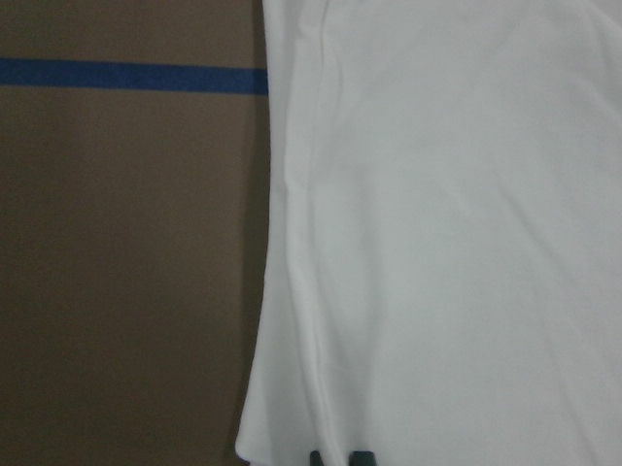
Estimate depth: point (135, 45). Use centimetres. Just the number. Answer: 16.9
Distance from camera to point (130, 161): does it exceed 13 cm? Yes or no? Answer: Yes
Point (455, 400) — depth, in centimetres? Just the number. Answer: 17.0
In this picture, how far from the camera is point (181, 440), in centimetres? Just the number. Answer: 15.8
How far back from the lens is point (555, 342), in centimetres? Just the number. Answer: 17.8
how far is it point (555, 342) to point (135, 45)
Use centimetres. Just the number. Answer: 19.8
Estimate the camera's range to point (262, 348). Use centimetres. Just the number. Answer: 16.2
